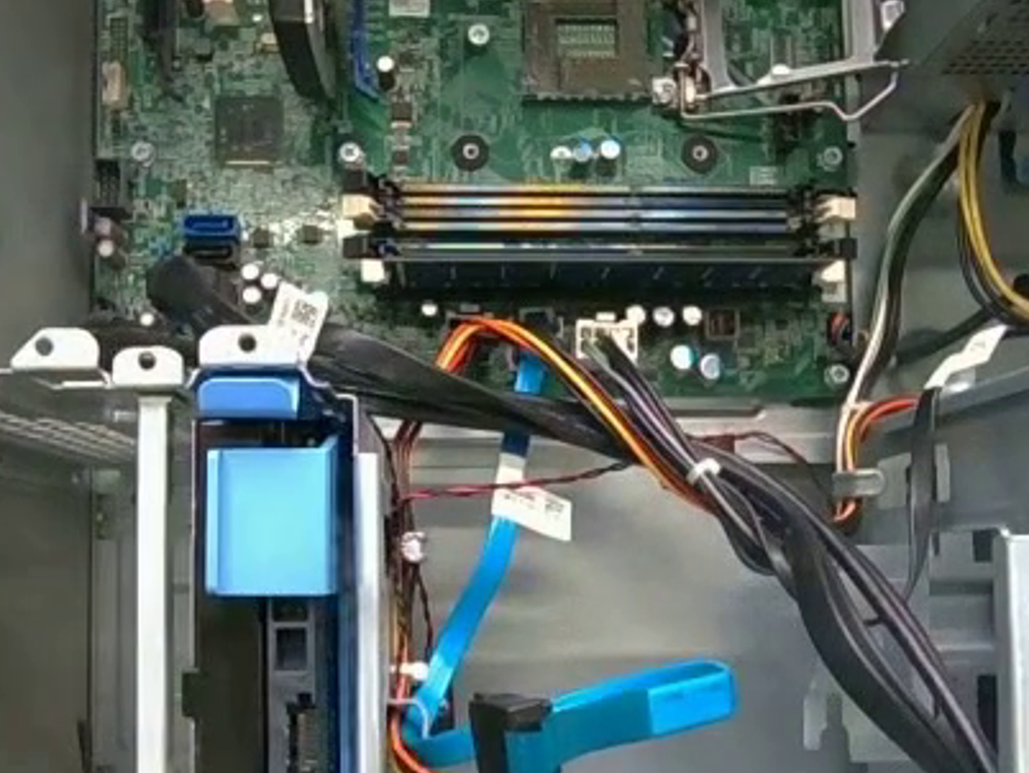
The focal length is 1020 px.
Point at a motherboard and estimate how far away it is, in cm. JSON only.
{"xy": [392, 101], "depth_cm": 32.7}
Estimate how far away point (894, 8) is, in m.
0.306
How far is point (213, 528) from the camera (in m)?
0.179
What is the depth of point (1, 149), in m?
0.241
